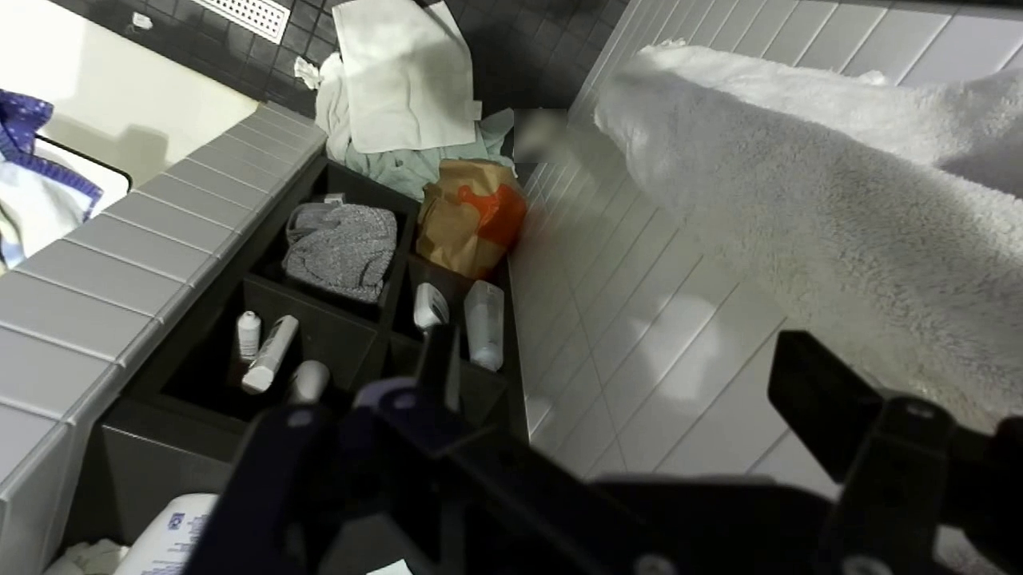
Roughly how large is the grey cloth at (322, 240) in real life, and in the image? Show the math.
Actual size ≈ 17.0 cm
Edges: (286, 230), (390, 260)
Size in the image = √((390 − 286)² + (260 − 230)²) = 108 px
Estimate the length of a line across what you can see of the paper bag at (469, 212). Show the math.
Actual size ≈ 21.5 cm
Edges: (449, 268), (489, 161)
Size in the image = √((489 − 449)² + (268 − 161)²) = 114 px
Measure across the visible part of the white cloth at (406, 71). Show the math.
Actual size ≈ 26.6 cm
Edges: (344, 80), (470, 63)
Size in the image = √((470 − 344)² + (80 − 63)²) = 127 px
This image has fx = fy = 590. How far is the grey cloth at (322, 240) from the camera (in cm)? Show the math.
Depth = focal length × actual size / size in the image = 590 × 17.0 / 108 = 92.9 cm
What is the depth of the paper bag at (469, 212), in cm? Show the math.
Depth = focal length × actual size / size in the image = 590 × 21.5 / 114 = 111.3 cm
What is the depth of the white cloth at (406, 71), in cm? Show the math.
Depth = focal length × actual size / size in the image = 590 × 26.6 / 127 = 123.6 cm
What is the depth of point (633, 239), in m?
0.764
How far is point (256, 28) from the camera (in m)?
1.207
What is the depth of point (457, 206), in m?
1.125
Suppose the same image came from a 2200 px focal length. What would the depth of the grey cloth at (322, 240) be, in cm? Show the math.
Depth = focal length × actual size / size in the image = 2200 × 17.0 / 108 = 346.3 cm
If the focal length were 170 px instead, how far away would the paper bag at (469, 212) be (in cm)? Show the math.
Depth = focal length × actual size / size in the image = 170 × 21.5 / 114 = 32.1 cm
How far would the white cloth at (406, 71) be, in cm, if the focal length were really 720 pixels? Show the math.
Depth = focal length × actual size / size in the image = 720 × 26.6 / 127 = 150.8 cm
